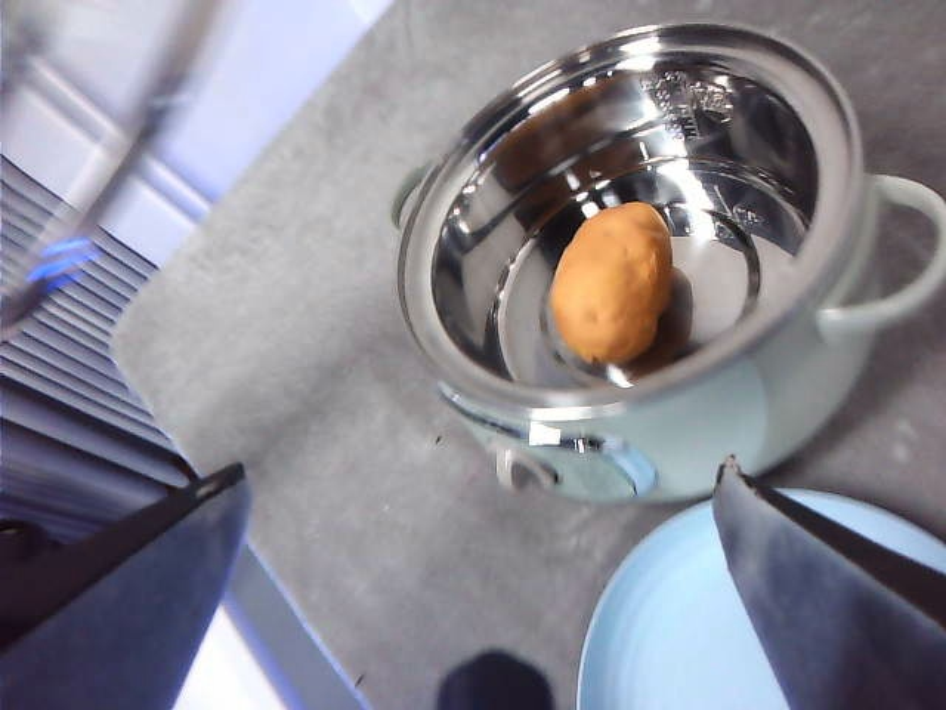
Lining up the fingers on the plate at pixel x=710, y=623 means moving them 115mm to the right and 179mm down.
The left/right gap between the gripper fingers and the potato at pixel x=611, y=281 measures 66mm to the right.
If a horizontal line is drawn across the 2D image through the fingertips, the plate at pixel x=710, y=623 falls below it.
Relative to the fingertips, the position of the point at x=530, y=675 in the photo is lower.
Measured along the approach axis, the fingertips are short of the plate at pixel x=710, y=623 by 152mm.
